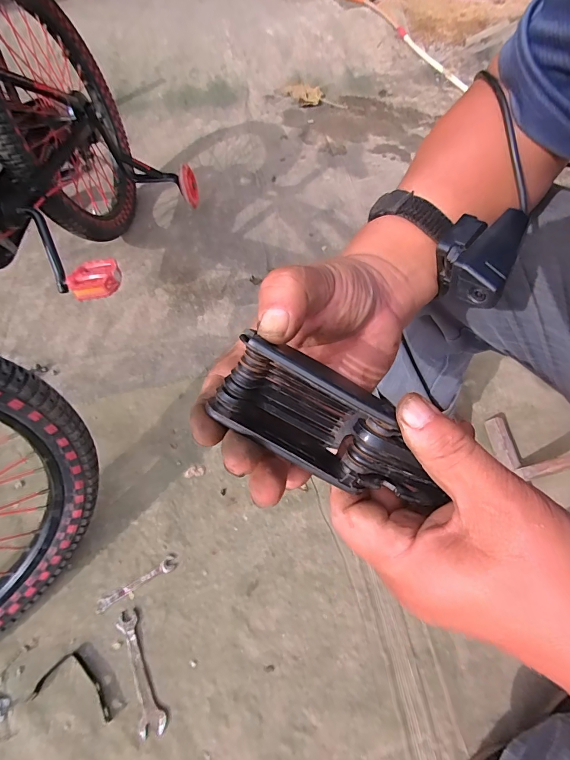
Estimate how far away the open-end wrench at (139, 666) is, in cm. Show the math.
Opposite edges: (130, 607), (158, 737)
True size parallel to the image plane ≈ 18.3 cm
Size in the image = sqrt((158 - 130)^2 + (737 - 607)^2) = 133 px
Focal length ≈ 380 px
Depth = focal length * true size / size in the image = 380 * 18.3 / 133 = 52.3 cm
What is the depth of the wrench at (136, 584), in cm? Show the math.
Opposite edges: (97, 611), (178, 559)
True size parallel to the image plane ≈ 14.6 cm
Size in the image = sqrt((178 - 97)^2 + (611 - 559)^2) = 96 px
Depth = focal length * true size / size in the image = 380 * 14.6 / 96 = 57.8 cm
